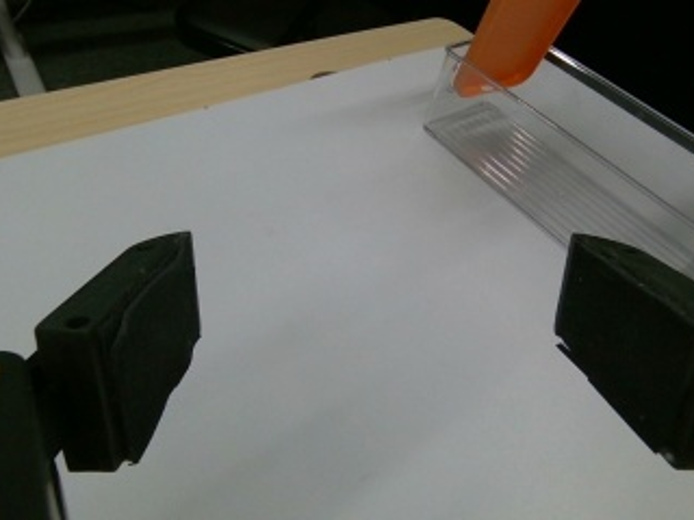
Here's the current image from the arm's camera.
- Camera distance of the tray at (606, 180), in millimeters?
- around 310 mm
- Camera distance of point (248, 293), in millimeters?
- around 282 mm
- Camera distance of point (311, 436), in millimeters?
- around 235 mm
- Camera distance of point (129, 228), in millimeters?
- around 298 mm
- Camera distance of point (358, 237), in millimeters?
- around 325 mm
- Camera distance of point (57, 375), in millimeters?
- around 64 mm
